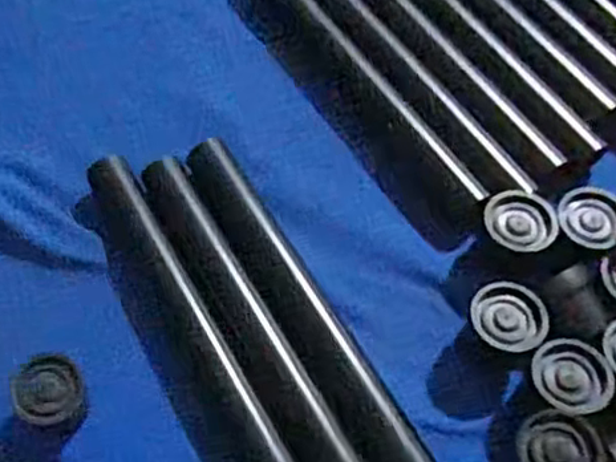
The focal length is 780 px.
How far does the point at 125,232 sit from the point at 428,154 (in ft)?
0.569

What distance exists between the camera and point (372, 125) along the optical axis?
0.464m

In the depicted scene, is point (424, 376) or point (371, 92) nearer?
point (424, 376)

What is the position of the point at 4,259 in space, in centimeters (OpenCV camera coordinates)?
(-16.8, 1.6, 41.2)

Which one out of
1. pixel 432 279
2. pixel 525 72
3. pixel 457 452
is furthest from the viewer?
pixel 525 72

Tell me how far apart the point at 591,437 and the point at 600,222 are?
0.113 meters

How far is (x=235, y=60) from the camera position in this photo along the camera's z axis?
488mm

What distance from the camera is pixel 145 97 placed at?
0.474 metres

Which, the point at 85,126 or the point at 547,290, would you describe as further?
the point at 85,126

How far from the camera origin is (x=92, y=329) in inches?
15.70

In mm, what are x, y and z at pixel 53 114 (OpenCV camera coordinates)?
(-155, -71, 460)

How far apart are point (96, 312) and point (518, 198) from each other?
0.228m

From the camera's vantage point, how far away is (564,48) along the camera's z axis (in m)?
0.488

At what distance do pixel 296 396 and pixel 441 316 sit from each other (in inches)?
3.74

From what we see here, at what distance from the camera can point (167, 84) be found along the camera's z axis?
1.575 feet

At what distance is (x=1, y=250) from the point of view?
414mm

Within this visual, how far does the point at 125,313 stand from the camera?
40.3 centimetres

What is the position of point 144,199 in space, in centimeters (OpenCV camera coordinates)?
(-9.0, -1.7, 41.6)

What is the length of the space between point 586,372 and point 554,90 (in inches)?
6.87

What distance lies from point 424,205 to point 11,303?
0.235 meters

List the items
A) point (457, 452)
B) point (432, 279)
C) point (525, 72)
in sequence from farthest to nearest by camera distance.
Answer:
1. point (525, 72)
2. point (432, 279)
3. point (457, 452)

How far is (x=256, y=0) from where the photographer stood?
502mm

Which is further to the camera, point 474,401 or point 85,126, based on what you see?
point 85,126
